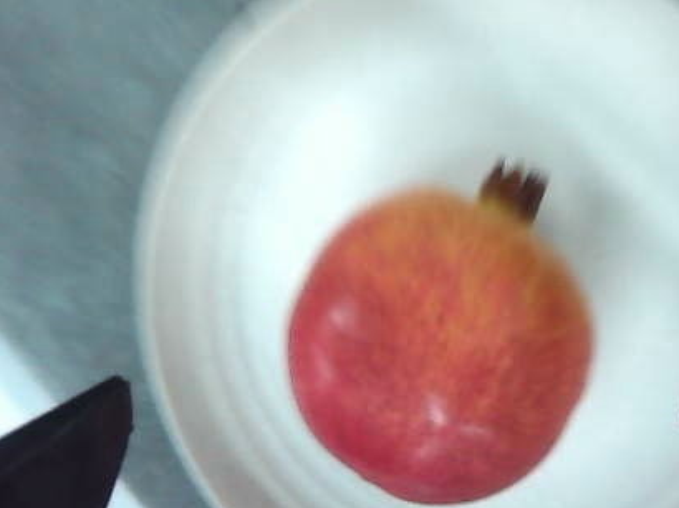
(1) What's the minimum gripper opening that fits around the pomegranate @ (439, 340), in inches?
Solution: about 2.7 in
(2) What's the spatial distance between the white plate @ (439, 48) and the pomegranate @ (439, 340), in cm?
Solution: about 9.7 cm
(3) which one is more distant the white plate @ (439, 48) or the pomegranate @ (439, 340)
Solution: the white plate
